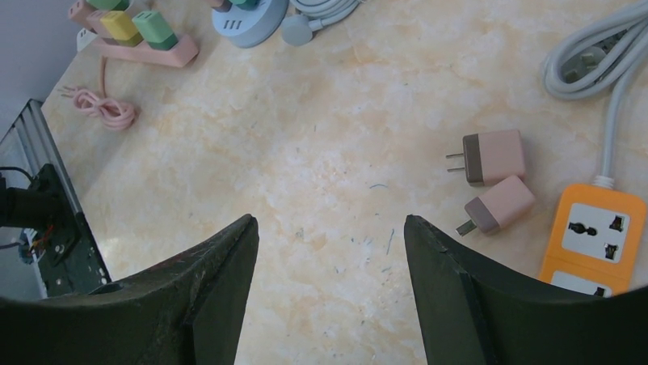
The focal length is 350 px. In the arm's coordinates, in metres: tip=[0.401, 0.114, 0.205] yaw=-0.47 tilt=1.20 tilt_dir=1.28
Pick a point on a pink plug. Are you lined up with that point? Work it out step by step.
Pink plug: at (495, 209)
Going straight down, the gripper lands at: (424, 250)
Gap right in the picture ≈ 0.064 m
Gap up in the picture ≈ 0.025 m
Picture right, in the arm's axes = (cos(yaw), sin(yaw)) = (cos(-0.47), sin(-0.47)) = (0.892, -0.453)
Picture up, in the arm's axes = (-sin(yaw), cos(yaw)) = (0.453, 0.892)
Move = gap right * picture right + gap up * picture up = 0.064 * (0.892, -0.453) + 0.025 * (0.453, 0.892) = (0.068, -0.007) m
Goal = tip + move = (0.401, 0.114) + (0.068, -0.007) = (0.469, 0.107) m
Length of the move = sqrt(0.068^2 + (-0.007)^2) = 0.068 m
Lined up (within 0.02 m)? 0.068 >= 0.02, so no
